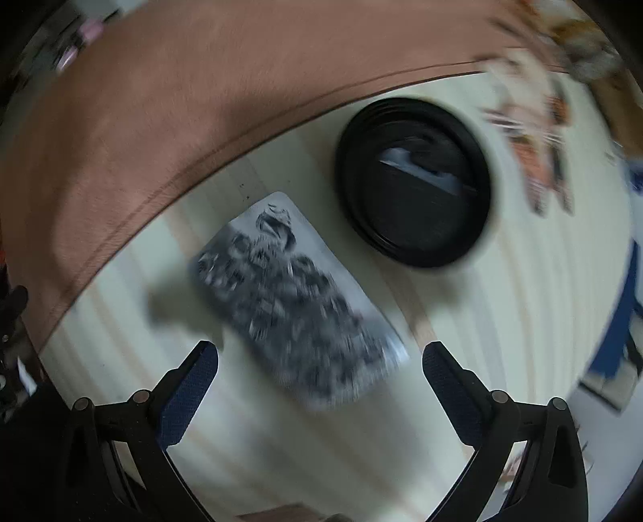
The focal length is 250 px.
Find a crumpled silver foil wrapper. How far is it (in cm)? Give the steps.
Pixel: (295, 305)
Edges: (248, 346), (346, 268)
Size in the image = √((346 − 248)² + (346 − 268)²) = 125 px
Actual size ≈ 6.8 cm
Distance from the camera = focal length × actual size / size in the image = 250 × 6.8 / 125 = 13.6 cm
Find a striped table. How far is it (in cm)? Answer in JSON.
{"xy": [281, 450], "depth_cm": 14.0}
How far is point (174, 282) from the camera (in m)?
0.12
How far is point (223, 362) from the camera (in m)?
0.13
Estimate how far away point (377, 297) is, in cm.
13.2
